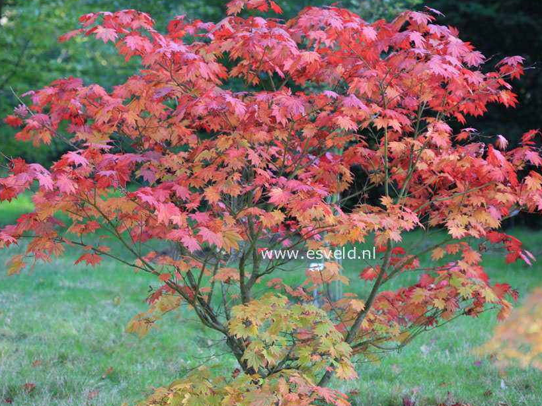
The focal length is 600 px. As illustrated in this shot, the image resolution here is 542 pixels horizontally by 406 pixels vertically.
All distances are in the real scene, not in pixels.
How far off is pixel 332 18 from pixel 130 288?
20.3 feet

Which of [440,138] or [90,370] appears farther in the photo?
[90,370]

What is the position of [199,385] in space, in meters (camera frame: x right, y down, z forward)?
(-0.41, 1.05, 3.45)

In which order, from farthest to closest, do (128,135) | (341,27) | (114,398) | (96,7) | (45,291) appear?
(96,7) > (45,291) > (114,398) > (128,135) > (341,27)

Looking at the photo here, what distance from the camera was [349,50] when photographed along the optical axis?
351 centimetres

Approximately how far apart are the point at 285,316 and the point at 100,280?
6297 millimetres

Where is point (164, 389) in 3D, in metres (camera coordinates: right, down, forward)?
(-0.62, 1.09, 3.50)

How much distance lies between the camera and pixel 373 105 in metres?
3.33

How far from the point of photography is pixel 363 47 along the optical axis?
344cm

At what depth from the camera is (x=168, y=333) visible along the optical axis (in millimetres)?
6592

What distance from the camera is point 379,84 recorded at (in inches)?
133

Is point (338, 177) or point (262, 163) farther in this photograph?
point (338, 177)

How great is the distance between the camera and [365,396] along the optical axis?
481cm

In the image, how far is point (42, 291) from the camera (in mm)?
8152

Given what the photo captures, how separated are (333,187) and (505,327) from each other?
2.25 meters

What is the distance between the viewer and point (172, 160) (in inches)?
137

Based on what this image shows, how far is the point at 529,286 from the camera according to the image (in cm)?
838

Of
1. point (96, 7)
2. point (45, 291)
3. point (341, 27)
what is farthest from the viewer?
point (96, 7)

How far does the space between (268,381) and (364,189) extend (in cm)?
144

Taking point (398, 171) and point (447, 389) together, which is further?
point (447, 389)

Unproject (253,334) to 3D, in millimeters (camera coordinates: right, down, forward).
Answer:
(-94, 708, 3240)

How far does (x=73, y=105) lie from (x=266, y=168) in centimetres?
154

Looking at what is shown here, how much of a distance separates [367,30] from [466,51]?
0.61 m
